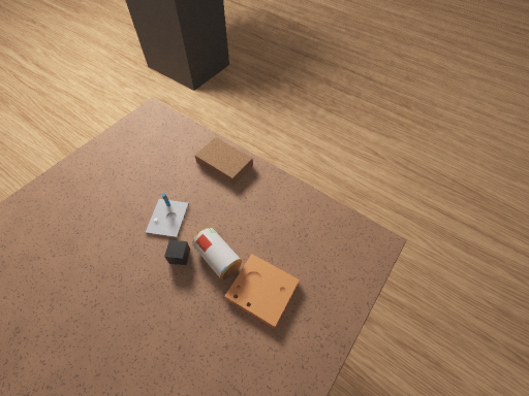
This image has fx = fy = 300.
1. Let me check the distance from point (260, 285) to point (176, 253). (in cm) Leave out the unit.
22.0
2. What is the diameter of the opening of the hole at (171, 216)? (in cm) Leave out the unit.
2.9
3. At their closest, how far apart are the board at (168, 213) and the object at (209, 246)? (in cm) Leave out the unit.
6.2
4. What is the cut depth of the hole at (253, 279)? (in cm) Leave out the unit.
0.3
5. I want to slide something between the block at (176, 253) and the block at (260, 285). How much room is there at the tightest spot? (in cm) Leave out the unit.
13.3
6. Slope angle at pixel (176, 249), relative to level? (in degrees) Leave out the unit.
0
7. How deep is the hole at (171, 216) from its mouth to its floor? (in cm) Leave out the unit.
0.4
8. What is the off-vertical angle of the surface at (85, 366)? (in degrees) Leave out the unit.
90
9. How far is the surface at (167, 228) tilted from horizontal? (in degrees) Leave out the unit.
0
